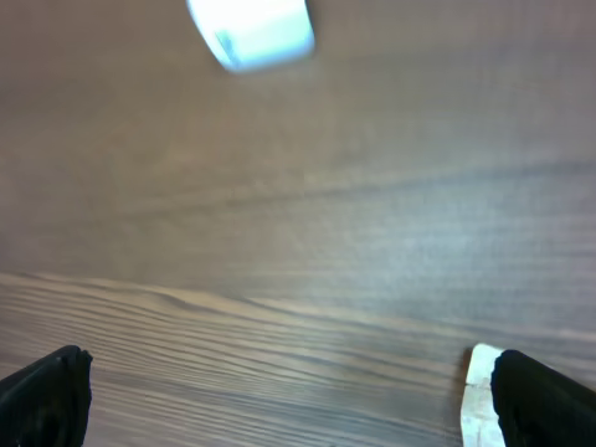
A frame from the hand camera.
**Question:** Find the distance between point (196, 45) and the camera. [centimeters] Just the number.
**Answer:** 38.9

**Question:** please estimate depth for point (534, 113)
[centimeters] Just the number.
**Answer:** 29.6

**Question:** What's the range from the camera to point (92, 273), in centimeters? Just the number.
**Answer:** 36.1

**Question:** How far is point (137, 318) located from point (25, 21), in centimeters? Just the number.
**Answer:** 37.8

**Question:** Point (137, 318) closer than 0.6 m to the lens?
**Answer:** Yes.

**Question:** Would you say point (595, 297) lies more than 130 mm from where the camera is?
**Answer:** Yes.

